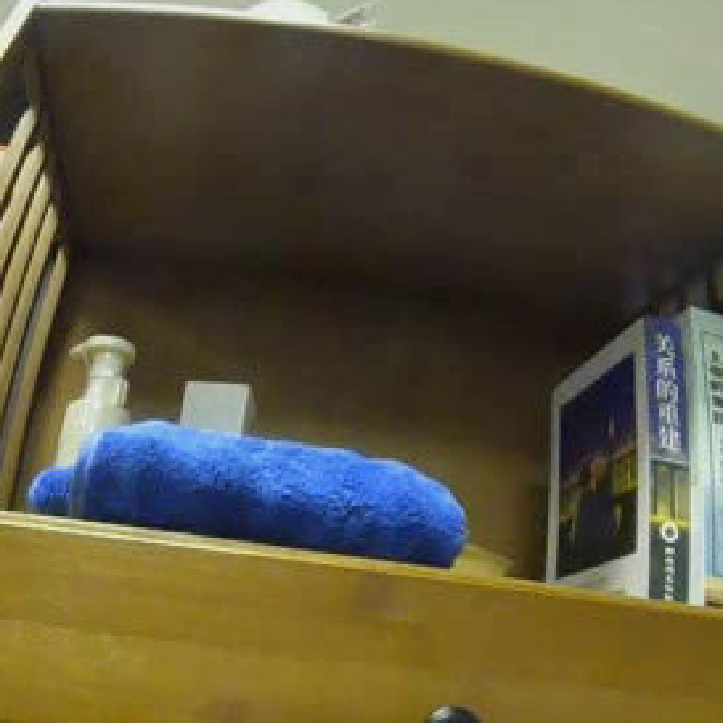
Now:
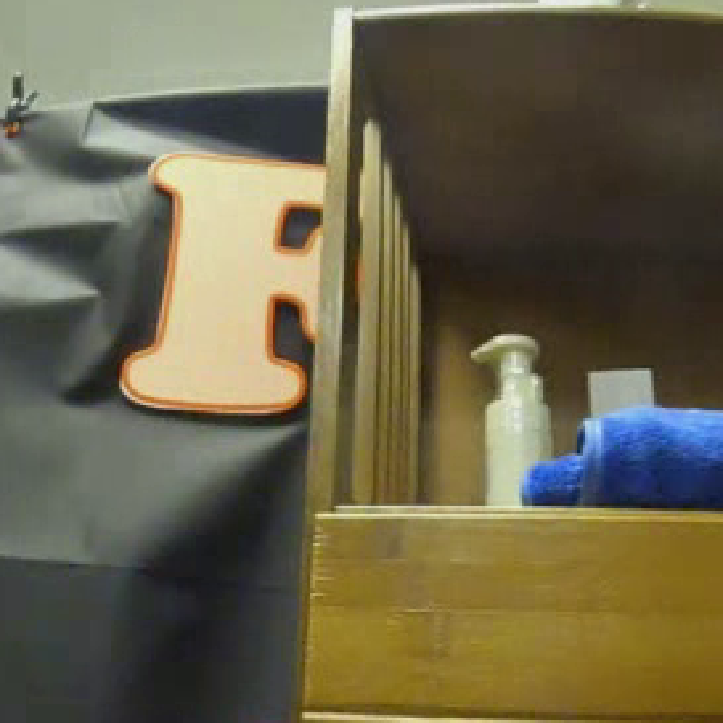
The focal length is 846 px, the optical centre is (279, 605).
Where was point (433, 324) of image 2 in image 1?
[67, 316]
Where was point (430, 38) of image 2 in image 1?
[108, 33]
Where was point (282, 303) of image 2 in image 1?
out of view
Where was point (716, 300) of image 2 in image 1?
[372, 324]
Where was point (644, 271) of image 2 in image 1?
[302, 286]
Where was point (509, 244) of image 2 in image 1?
[164, 245]
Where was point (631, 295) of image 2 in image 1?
[282, 309]
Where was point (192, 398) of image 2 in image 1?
out of view
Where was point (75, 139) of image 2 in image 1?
out of view
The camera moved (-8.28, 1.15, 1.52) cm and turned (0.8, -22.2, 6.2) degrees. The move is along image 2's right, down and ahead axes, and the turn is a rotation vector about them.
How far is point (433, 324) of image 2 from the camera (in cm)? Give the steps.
Same point in image 1: (67, 316)
Lens distortion: too large to triangulate
Estimated depth ~ 73.0 cm
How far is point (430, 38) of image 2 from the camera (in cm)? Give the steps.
Same point in image 1: (108, 33)
Lens distortion: too large to triangulate
Estimated depth ~ 46.1 cm
